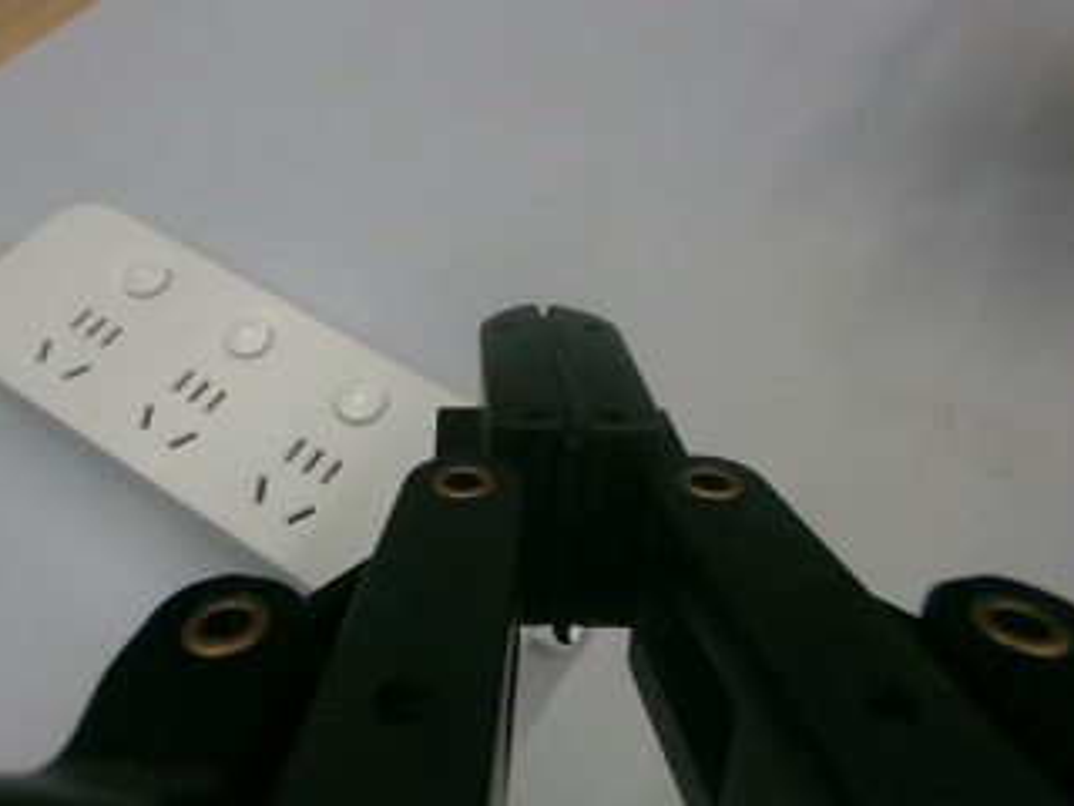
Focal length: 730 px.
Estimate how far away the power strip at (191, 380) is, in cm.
22.7
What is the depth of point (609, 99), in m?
0.32
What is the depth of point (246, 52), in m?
0.33
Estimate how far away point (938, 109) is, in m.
0.33
